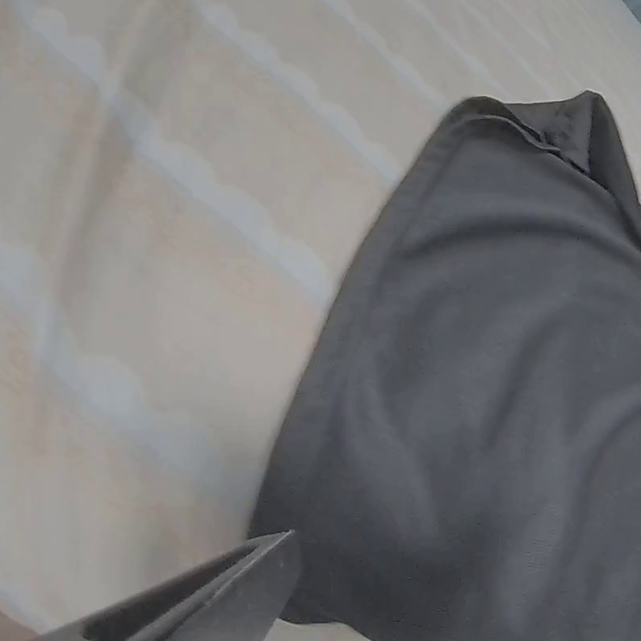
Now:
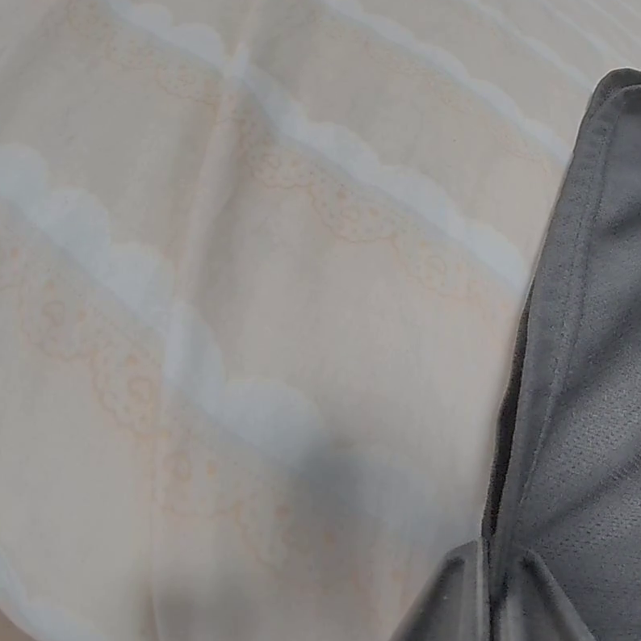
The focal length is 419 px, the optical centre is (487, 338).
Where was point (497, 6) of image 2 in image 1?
[375, 22]
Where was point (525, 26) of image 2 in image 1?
[398, 44]
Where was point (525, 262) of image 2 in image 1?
[330, 273]
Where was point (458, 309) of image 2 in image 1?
[261, 310]
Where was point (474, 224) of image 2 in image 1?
[289, 238]
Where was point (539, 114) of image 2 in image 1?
[380, 136]
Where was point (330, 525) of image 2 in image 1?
[144, 469]
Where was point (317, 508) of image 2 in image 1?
[136, 455]
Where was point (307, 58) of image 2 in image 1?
[174, 77]
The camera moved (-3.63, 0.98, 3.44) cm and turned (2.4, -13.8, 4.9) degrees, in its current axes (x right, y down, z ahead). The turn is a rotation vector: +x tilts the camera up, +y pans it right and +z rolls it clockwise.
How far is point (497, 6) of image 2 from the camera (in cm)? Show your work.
In image 1: (375, 22)
Lens distortion: too large to triangulate
Estimated depth ≈ 20.3 cm
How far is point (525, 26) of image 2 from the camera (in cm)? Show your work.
In image 1: (398, 44)
Lens distortion: too large to triangulate
Estimated depth ≈ 20.7 cm
